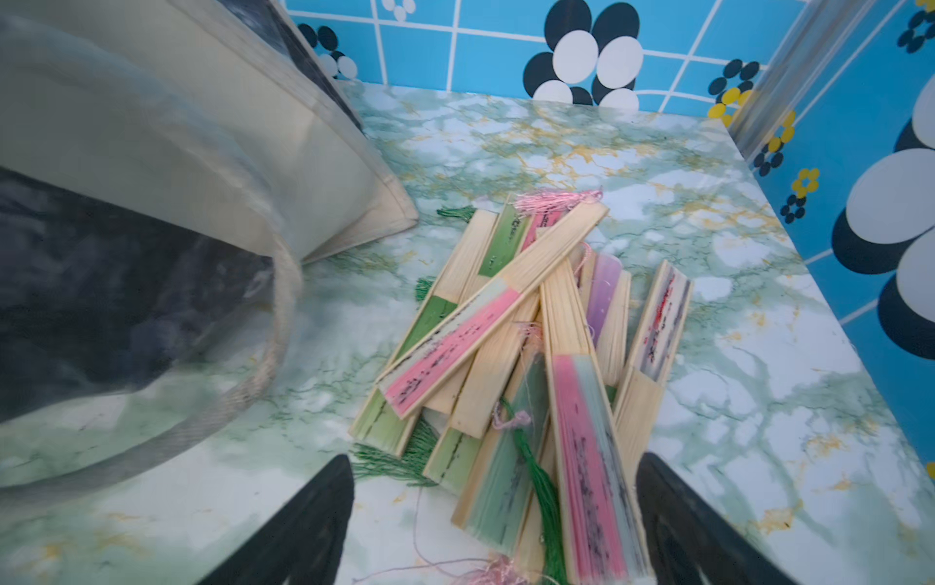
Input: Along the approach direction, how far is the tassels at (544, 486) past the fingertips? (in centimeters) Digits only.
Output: 5.1
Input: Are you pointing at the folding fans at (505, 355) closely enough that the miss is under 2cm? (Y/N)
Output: N.
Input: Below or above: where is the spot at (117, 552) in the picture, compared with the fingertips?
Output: Below.
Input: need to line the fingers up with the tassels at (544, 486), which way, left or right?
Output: right
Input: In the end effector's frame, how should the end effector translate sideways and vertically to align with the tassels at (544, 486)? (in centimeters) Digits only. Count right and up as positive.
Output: 3.2, -8.0
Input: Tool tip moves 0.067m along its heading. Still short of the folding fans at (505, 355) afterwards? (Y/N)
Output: Y.
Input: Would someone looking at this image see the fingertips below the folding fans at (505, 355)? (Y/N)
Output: Y.
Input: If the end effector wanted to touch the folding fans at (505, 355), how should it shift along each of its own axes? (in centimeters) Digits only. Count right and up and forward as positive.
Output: 1.4, -5.1, 11.9
